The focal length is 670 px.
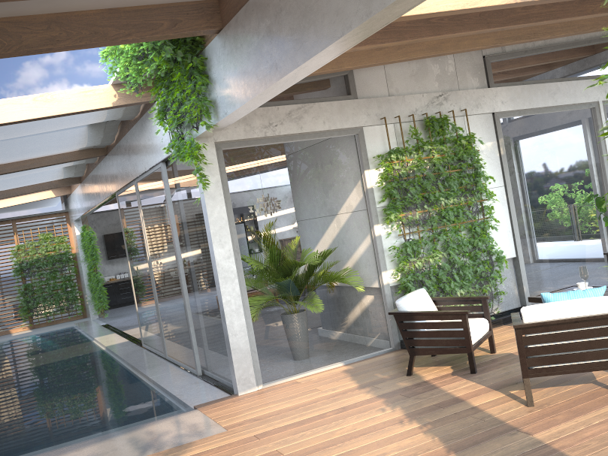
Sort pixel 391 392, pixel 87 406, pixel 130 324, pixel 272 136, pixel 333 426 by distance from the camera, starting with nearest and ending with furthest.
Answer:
1. pixel 333 426
2. pixel 391 392
3. pixel 272 136
4. pixel 87 406
5. pixel 130 324

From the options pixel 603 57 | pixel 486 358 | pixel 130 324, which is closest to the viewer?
pixel 486 358

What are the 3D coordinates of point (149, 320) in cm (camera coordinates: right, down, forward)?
(-247, 148, 1079)

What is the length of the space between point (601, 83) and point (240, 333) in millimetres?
5263

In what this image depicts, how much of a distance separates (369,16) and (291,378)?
15.1ft

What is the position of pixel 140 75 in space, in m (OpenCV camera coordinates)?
(-1.65, -1.54, 6.76)

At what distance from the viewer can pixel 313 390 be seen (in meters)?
6.65

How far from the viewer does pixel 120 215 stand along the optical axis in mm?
11667

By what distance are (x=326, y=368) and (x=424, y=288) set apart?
1457 millimetres

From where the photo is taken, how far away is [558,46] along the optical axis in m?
9.15

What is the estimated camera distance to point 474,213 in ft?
27.4

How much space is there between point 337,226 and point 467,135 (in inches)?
83.2

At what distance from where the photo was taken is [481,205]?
8288 millimetres

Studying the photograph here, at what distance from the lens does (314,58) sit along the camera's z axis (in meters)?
4.32

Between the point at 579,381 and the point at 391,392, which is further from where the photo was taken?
the point at 391,392

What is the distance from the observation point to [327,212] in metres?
7.57

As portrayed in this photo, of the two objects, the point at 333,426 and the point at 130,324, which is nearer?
the point at 333,426

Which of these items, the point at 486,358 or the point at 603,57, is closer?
the point at 486,358

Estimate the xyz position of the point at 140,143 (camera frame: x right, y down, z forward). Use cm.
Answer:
(-226, -116, 928)

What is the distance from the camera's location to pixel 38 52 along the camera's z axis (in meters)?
5.19

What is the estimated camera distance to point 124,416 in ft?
24.0

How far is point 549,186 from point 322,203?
3.46 meters

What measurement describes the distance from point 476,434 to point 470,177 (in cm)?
421
